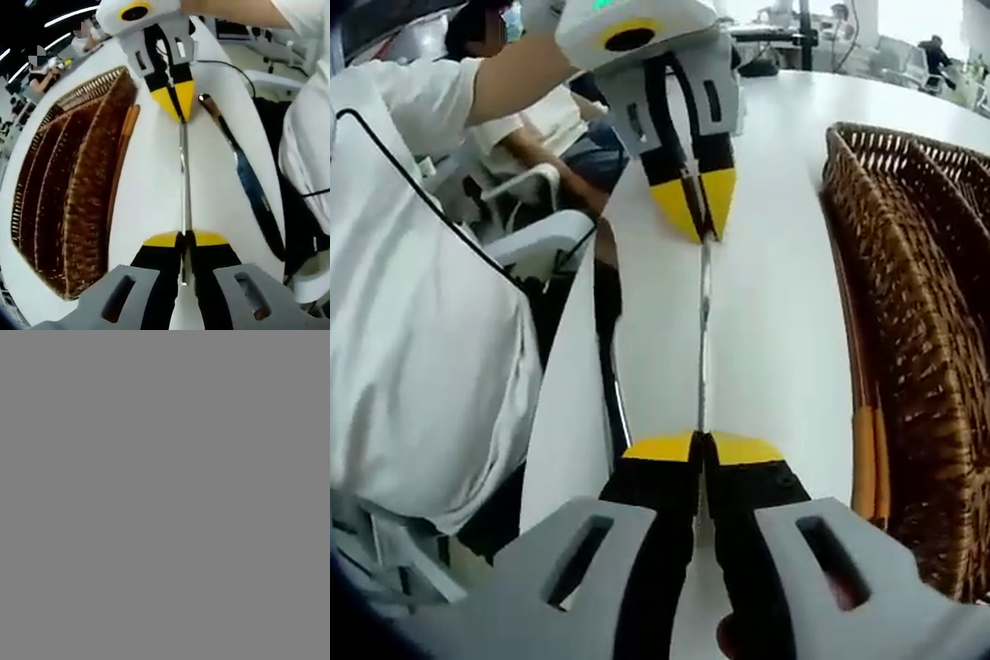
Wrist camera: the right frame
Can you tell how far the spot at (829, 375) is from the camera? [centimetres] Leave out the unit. 12.4
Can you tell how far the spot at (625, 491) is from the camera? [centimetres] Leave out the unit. 7.0
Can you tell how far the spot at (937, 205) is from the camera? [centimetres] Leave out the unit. 12.6
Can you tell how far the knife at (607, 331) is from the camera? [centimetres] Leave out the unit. 16.9
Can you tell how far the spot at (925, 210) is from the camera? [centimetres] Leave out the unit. 14.3
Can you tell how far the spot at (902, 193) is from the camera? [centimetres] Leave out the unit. 16.1
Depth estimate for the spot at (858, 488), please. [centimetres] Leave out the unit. 9.1
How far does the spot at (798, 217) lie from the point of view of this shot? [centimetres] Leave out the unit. 17.9
